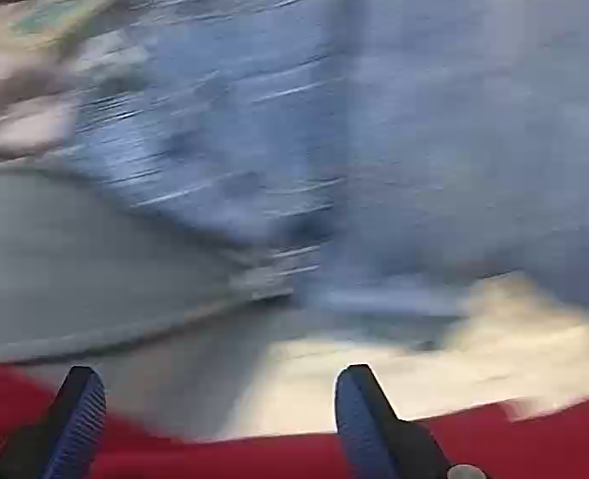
Input: What distance separates the point at <554, 163> from the camera?
Output: About 31.0 centimetres
Input: Report the depth difference of the point at <410, 131> with respect to the point at <30, 125>.
Output: About 6.4 centimetres
Input: What distance separates the point at <461, 220> from the camera?
Output: About 34.4 centimetres
